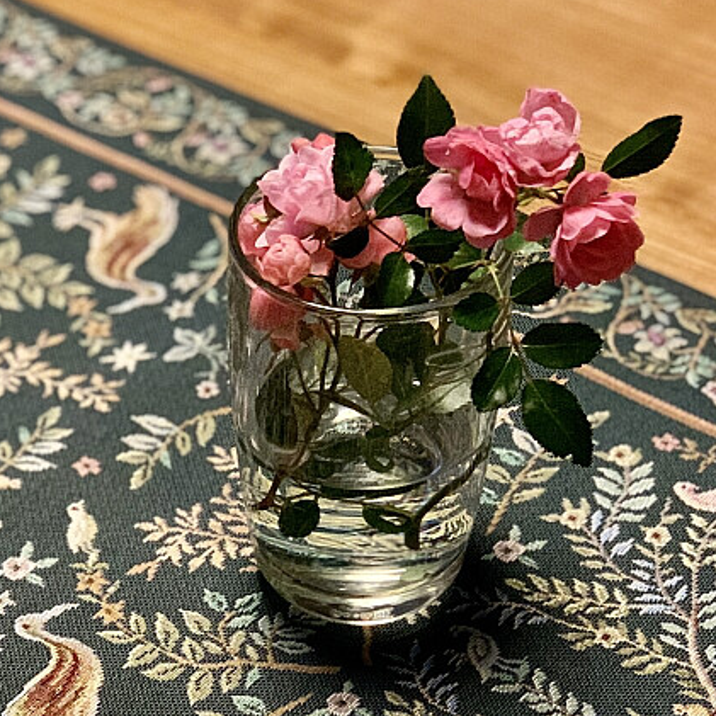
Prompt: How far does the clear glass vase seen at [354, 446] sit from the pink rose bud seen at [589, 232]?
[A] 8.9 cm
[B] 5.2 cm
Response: A

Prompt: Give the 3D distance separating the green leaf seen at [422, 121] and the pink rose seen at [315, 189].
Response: 3.1 cm.

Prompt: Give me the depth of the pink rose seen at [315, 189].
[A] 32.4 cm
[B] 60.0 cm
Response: B

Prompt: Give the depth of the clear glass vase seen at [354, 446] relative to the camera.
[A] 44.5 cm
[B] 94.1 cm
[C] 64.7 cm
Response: C

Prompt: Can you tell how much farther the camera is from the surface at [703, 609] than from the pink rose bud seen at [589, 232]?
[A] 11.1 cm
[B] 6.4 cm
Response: A

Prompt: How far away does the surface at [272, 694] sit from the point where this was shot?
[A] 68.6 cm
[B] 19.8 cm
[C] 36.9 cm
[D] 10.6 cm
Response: A

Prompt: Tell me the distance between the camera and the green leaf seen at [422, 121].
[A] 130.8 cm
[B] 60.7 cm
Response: B

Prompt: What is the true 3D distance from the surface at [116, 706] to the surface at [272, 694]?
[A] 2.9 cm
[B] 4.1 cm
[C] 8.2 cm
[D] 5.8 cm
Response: B

